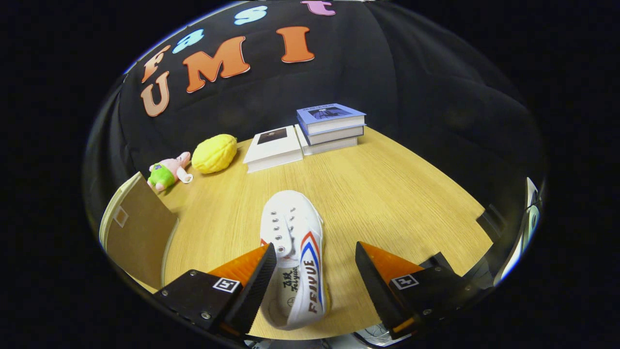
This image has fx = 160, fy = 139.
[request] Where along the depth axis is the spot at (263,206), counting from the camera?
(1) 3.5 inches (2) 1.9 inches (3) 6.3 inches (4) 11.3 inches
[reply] 4
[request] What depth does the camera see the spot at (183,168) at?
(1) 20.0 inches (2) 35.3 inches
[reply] 1
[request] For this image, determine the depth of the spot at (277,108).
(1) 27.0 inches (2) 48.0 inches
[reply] 1
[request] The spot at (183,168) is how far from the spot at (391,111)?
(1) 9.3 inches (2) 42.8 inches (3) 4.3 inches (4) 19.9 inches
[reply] 2
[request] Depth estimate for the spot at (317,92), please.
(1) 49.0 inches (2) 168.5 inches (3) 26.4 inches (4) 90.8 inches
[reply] 3
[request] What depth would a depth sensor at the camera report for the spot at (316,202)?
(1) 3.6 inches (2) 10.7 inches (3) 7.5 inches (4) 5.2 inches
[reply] 2
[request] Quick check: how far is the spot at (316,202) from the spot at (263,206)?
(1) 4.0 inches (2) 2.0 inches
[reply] 1
